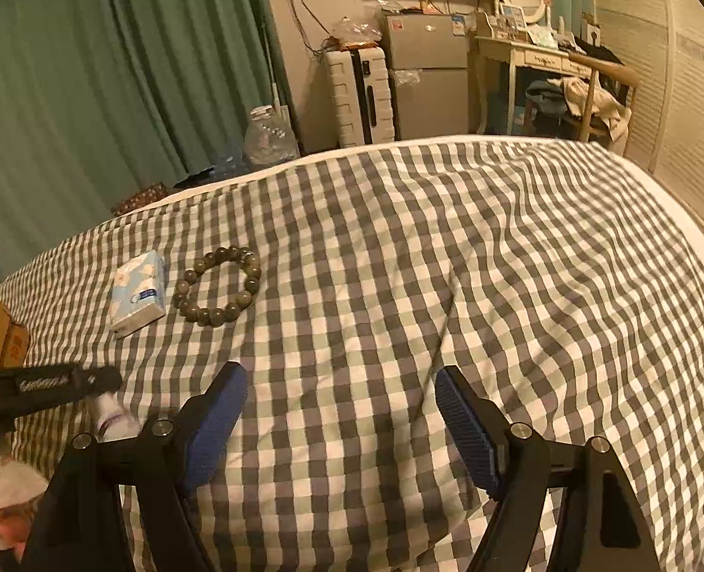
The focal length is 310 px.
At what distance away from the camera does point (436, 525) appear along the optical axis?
10.6cm

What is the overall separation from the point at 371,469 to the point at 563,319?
14.4 centimetres

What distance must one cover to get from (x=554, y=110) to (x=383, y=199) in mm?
1348

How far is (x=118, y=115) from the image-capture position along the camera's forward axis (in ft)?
3.631

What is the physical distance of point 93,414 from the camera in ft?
0.499

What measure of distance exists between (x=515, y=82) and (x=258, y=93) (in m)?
1.447

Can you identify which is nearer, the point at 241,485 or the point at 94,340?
the point at 241,485

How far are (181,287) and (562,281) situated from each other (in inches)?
11.29

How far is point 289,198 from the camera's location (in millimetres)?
247

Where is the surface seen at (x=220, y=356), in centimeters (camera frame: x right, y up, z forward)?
(-8.4, -4.5, 17.9)

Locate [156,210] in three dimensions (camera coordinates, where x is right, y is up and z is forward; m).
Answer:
(-0.224, 0.087, 0.290)

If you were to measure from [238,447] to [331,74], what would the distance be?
1.407 meters

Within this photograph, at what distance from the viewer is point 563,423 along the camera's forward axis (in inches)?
4.84

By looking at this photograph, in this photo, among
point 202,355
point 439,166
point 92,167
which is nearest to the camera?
point 202,355

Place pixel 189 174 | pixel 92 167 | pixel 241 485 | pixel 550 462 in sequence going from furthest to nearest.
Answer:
pixel 189 174
pixel 92 167
pixel 241 485
pixel 550 462

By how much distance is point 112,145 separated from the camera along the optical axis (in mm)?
1097

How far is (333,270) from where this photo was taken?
207 mm

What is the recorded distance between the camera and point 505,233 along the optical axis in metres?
0.207

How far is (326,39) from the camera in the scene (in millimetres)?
1259

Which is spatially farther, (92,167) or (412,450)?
(92,167)

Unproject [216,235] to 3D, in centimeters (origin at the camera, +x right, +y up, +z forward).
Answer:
(-12.1, 4.5, 25.2)

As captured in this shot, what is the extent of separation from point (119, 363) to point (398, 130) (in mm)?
1518

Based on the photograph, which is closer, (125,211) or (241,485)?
(241,485)
